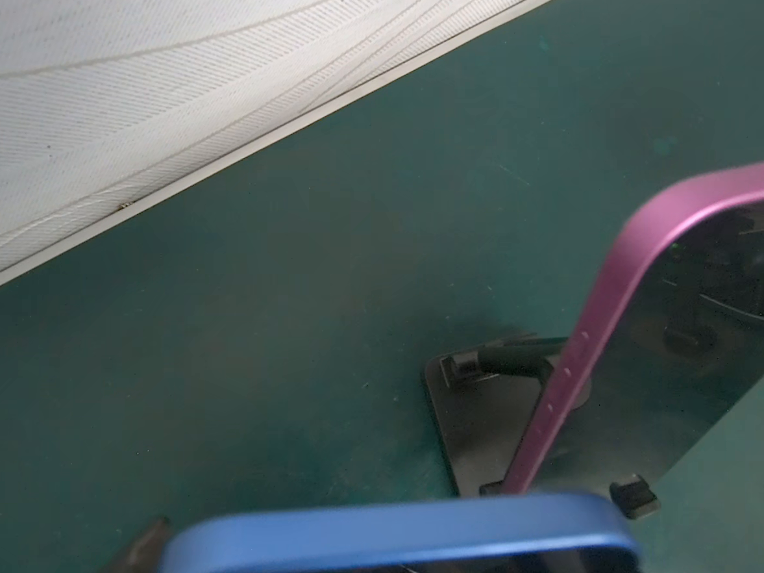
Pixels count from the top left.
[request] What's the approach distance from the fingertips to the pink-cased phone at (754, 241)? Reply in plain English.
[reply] The along-axis distance from the fingertips to the pink-cased phone at (754, 241) works out to 12 millimeters.
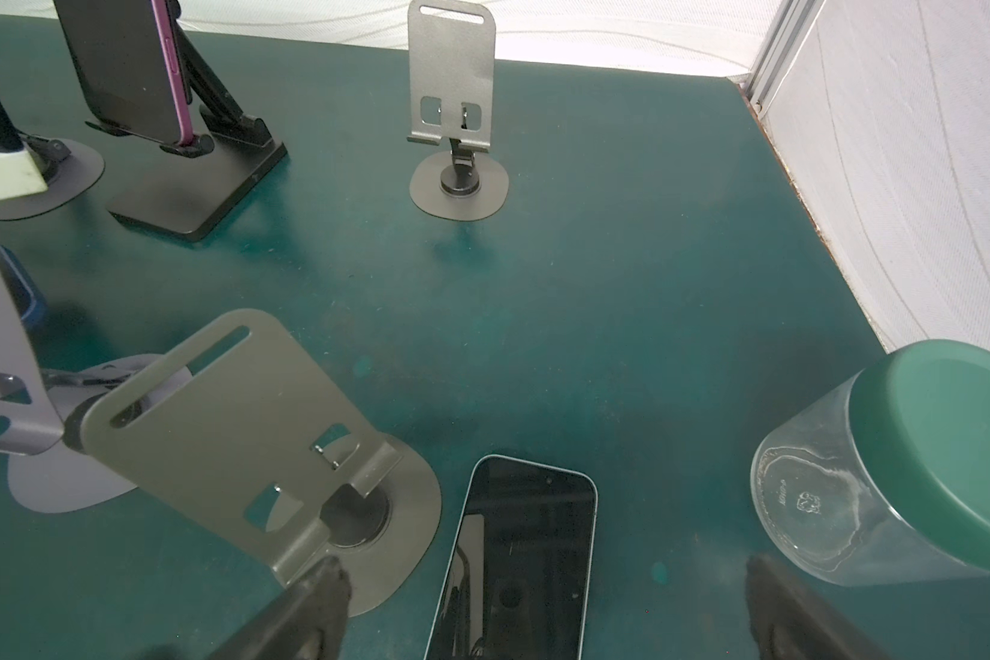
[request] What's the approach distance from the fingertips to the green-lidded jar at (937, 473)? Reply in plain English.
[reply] The along-axis distance from the fingertips to the green-lidded jar at (937, 473) works out to 45 millimeters.
